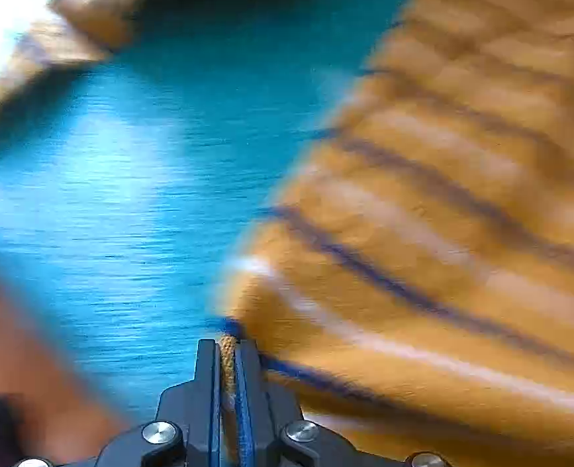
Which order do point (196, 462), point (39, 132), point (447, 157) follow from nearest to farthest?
point (196, 462)
point (447, 157)
point (39, 132)

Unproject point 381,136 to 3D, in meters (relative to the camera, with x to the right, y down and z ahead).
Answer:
(0.041, -0.041, 0.168)

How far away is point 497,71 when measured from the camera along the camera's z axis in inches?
7.07

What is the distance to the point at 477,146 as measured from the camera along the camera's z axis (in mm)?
158

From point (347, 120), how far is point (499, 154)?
0.069m

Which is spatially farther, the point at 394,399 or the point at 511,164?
the point at 511,164

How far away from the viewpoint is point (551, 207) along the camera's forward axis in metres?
0.145

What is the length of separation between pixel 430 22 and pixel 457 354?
176mm

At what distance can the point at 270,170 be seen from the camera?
0.544 ft

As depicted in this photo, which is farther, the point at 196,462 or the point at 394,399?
the point at 394,399

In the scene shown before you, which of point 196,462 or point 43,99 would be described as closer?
point 196,462

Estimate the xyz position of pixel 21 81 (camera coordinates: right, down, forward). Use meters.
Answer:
(-0.162, -0.099, 0.204)

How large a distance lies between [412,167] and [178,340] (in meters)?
0.112

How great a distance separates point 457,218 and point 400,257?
0.029 meters

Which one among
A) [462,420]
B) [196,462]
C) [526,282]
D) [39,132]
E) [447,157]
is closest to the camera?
[196,462]

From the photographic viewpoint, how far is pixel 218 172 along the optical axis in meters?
0.167

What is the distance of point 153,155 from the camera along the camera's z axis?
0.569ft

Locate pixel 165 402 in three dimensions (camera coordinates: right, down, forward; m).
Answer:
(-0.028, 0.040, 0.088)

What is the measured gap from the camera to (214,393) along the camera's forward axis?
0.300ft

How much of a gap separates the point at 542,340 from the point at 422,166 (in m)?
0.081

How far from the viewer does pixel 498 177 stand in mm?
150

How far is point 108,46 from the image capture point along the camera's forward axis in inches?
8.32

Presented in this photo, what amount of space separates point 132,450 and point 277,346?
0.227 ft
